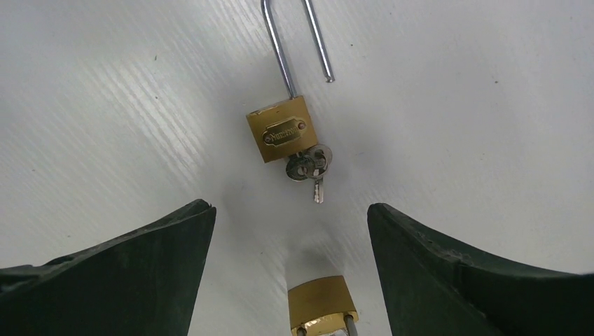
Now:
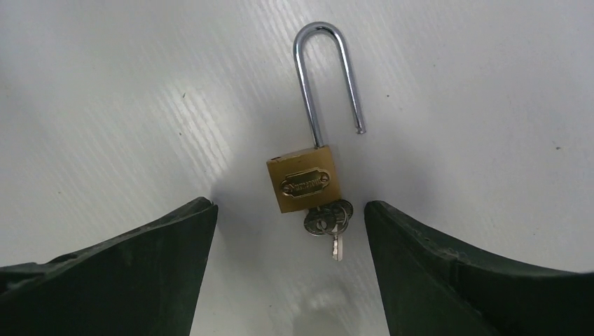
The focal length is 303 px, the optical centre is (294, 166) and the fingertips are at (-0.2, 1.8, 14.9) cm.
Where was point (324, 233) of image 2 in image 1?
[306, 177]
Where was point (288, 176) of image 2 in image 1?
[268, 126]
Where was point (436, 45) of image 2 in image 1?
out of view
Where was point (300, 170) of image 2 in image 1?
[279, 120]
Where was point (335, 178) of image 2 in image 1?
[311, 125]
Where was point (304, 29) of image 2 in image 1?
out of view
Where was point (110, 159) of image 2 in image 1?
[85, 130]
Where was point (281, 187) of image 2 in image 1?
[263, 138]
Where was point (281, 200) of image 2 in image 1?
[264, 150]
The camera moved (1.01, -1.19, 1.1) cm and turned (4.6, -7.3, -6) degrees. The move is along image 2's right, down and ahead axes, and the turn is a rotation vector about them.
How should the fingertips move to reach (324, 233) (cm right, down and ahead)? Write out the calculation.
Match in image 1: (306, 177)
Lens distortion: small
With the camera's turn undone = (306, 177) rotated by (-4.6, 7.3, 6) degrees = (343, 205)
Shift in y = 205 - 233 = -28 px
Pixels from centre = 205 - 166 = 39 px
Depth = (focal length × move down - pixels from centre × move ahead) / shift = (303 × (-1.19) - 39 × 1.1) / (-28) = (-360.57 - 42.9) / (-28) = -403.47 / (-28) = 14.4 cm
Right of the camera = (x - centre x) × depth / focal length = (324 - 294) × 14.4 / 303 = 1.4 cm
Down from the camera = (y - centre y) × depth / focal length = (233 - 166) × 14.4 / 303 = 3.2 cm
Offset = (right, down, depth) - fingertips = (1.4, 3.2, 14.4) - (-0.2, 1.8, 14.9) = (1.6, 1.4, -0.5) cm
Between the fingers? yes
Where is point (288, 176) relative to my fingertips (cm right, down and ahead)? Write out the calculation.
Match in image 1: (268, 126)
Lens distortion: small
With the camera's turn undone = (268, 126) rotated by (-4.6, 7.3, 6) degrees = (310, 150)
Shift in y = 150 - 176 = -26 px
Pixels from centre = 150 - 166 = -16 px
Depth = (focal length × move down - pixels from centre × move ahead) / shift = (303 × (-1.19) - (-16) × 1.1) / (-26) = (-360.57 - (-17.6)) / (-26) = -342.97 / (-26) = 13.2 cm
Right of the camera = (x - centre x) × depth / focal length = (288 - 294) × 13.2 / 303 = -0.3 cm
Down from the camera = (y - centre y) × depth / focal length = (176 - 166) × 13.2 / 303 = 0.4 cm
Offset = (right, down, depth) - fingertips = (-0.3, 0.4, 13.2) - (-0.2, 1.8, 14.9) = (-0.1, -1.4, -1.7) cm
Between the fingers? no
